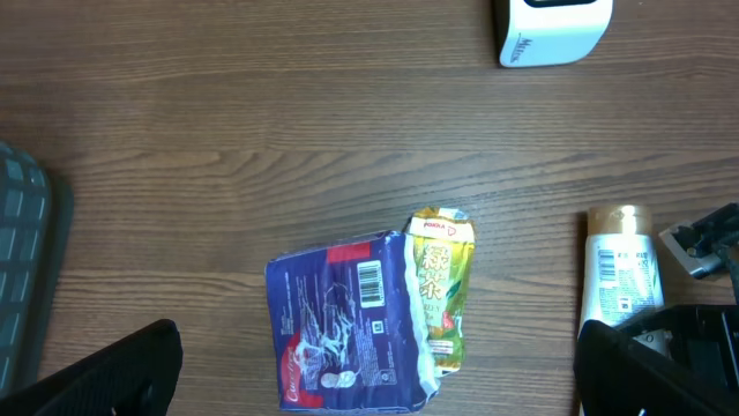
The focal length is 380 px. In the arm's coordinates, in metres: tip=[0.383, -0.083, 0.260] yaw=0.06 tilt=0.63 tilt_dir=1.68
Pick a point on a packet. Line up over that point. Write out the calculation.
Packet: pixel (440, 227)
Spot straight below the gripper: (377, 298)
Error right in the picture ≈ 0.055 m
Error up in the picture ≈ 0.059 m
Picture right, in the arm's axes = (cos(yaw), sin(yaw)) = (cos(0.06), sin(0.06)) = (0.998, 0.060)
Picture up, in the arm's axes = (-sin(yaw), cos(yaw)) = (-0.060, 0.998)
Move = error right × picture right + error up × picture up = 0.055 × (0.998, 0.060) + 0.059 × (-0.060, 0.998) = (0.051, 0.062) m
New position = tip + move = (0.383, -0.083) + (0.051, 0.062) = (0.434, -0.021) m
Distance to move = √(0.051² + 0.062²) = 0.080 m
Lined up before moving (within 0.02 m)? 0.080 ≥ 0.02, so no
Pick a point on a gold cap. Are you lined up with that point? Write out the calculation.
Gold cap: pixel (612, 218)
Spot straight below the gripper: (377, 298)
Error right in the picture ≈ 0.205 m
Error up in the picture ≈ 0.067 m
Picture right, in the arm's axes = (cos(yaw), sin(yaw)) = (cos(0.06), sin(0.06)) = (0.998, 0.060)
Picture up, in the arm's axes = (-sin(yaw), cos(yaw)) = (-0.060, 0.998)
Move = error right × picture right + error up × picture up = 0.205 × (0.998, 0.060) + 0.067 × (-0.060, 0.998) = (0.201, 0.079) m
New position = tip + move = (0.383, -0.083) + (0.201, 0.079) = (0.584, -0.004) m
Distance to move = √(0.201² + 0.079²) = 0.216 m
Lined up (within 0.02 m)? 0.216 ≥ 0.02, so no
